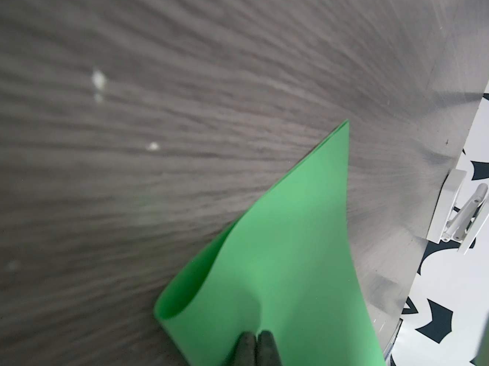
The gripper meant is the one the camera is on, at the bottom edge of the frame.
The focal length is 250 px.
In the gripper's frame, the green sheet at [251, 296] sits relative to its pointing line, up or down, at 0.023m up.
